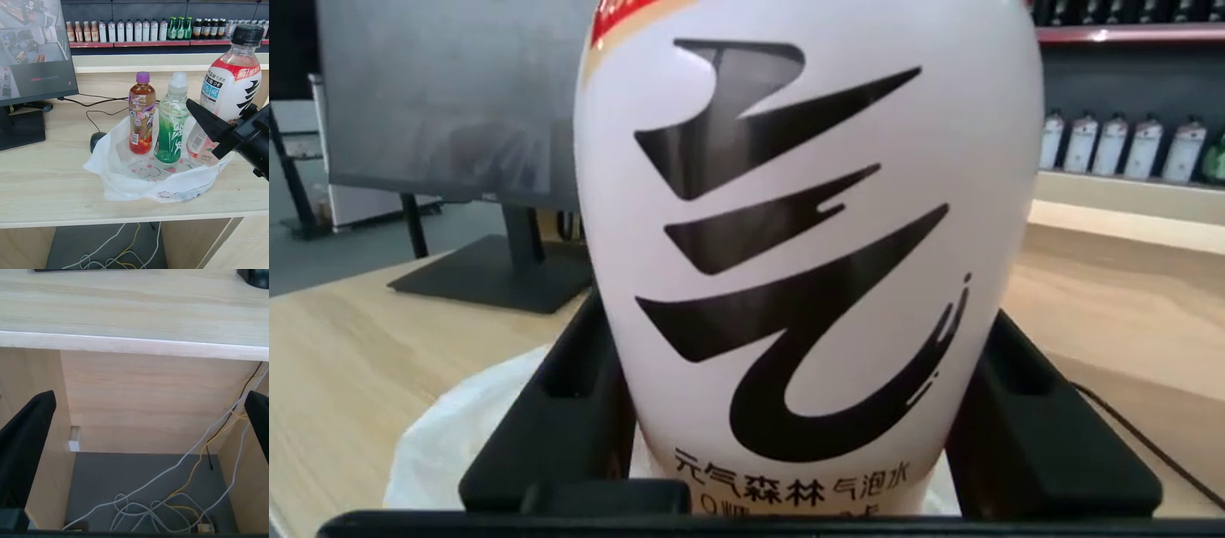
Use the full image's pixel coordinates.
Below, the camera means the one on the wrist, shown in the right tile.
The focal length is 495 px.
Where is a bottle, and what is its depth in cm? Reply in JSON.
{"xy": [807, 255], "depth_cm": 5.8}
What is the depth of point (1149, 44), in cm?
146.7
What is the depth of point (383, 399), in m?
0.409
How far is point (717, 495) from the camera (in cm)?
8.2
